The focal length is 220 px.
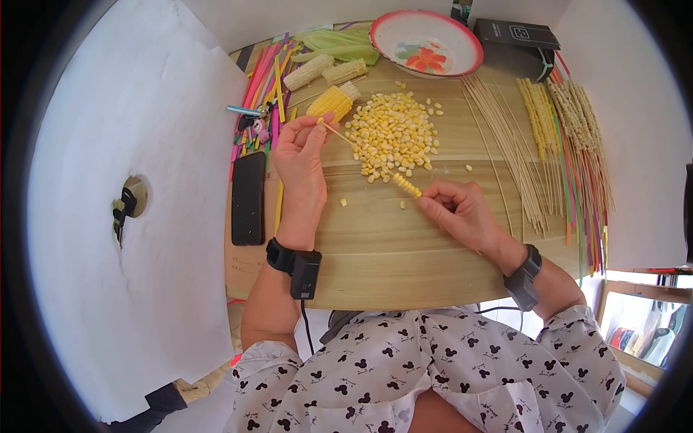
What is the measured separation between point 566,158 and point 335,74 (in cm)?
48.0

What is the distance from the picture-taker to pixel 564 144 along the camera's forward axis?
0.963 feet

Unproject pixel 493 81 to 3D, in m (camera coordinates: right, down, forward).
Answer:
(0.261, -0.269, 0.329)

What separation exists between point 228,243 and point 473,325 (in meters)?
0.424

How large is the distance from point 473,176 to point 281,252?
30.5cm

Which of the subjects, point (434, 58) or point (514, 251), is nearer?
point (514, 251)

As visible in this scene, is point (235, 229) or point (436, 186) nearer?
point (436, 186)

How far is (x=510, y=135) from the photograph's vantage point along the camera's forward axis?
315mm

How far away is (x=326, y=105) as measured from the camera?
0.307 metres

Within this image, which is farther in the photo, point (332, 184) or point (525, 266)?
point (332, 184)

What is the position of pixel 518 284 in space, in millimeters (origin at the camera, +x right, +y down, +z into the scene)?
(195, 89, 220)

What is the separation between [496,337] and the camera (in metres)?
0.221

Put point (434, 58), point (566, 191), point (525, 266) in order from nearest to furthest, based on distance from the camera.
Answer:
point (525, 266)
point (566, 191)
point (434, 58)

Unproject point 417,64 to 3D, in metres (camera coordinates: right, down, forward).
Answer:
(0.102, -0.289, 0.345)

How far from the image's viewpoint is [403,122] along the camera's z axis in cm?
32.1

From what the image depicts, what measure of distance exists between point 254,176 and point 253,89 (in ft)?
0.657

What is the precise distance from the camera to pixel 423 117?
324 mm

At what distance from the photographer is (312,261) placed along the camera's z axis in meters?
0.248

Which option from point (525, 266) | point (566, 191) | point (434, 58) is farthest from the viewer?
point (434, 58)

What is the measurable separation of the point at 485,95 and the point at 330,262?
41.0 cm

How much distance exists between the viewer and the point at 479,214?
0.805ft

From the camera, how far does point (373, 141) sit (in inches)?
13.06

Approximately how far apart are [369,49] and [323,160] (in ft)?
0.824
